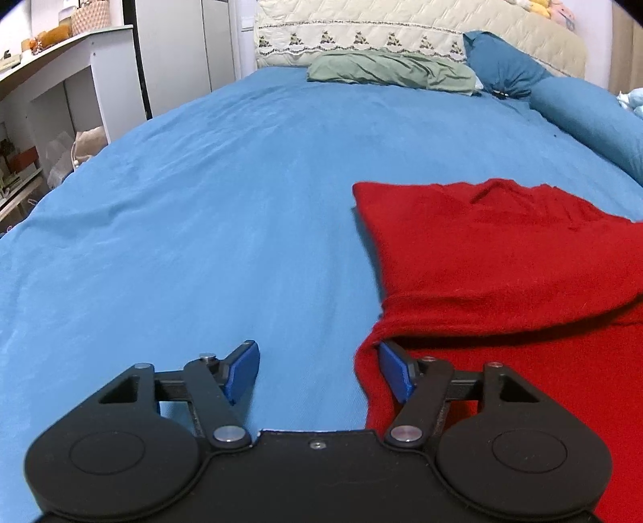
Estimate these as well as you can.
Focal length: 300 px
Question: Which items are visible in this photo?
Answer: The photo shows a bed with a headboard, a sheet, pillows, a folded red fabric, part of a shelving unit and a black gripper.

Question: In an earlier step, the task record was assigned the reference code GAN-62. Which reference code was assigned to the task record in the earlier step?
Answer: The task record was assigned the reference code GAN-62.

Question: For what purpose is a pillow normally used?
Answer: Supporting the head during rest

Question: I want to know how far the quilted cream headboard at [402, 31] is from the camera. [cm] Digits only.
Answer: 94.4

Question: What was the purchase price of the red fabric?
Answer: The photo cannot show its price.

